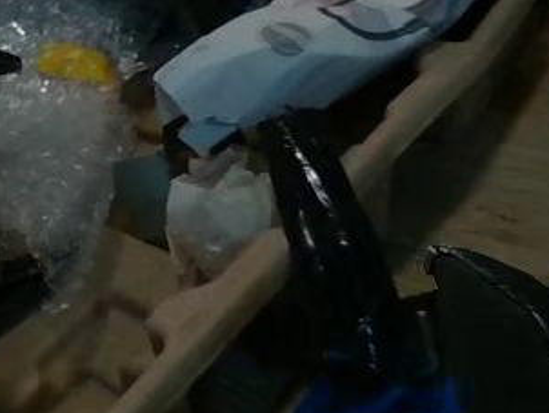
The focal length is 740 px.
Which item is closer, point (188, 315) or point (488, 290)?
point (488, 290)

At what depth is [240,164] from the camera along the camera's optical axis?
218 mm

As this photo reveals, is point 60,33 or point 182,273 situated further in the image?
point 60,33

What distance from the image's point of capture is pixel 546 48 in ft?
1.06

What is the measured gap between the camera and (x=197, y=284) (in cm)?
20.9

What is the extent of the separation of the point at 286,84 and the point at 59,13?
0.13 m

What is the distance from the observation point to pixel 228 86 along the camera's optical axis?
214mm

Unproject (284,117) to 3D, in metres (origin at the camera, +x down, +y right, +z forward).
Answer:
(-0.026, 0.002, 0.216)

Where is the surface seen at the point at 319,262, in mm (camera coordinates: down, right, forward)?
(13, 10, 182)

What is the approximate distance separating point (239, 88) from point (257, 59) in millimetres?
10

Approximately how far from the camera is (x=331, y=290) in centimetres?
18.0

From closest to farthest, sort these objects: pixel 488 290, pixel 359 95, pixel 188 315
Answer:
pixel 488 290
pixel 188 315
pixel 359 95

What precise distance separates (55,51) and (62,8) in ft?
0.09

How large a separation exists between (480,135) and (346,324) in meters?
0.14

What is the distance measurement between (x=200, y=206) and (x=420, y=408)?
0.08 m

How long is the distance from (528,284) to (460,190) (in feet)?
0.61

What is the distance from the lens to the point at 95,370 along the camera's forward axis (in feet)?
0.70

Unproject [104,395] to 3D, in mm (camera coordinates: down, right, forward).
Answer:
(54, -49, 208)

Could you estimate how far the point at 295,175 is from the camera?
196mm

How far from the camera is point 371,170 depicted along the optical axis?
219mm

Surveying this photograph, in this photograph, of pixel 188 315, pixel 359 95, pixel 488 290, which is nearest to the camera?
pixel 488 290

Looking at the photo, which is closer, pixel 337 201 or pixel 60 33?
pixel 337 201

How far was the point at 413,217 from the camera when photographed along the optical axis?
27.0cm
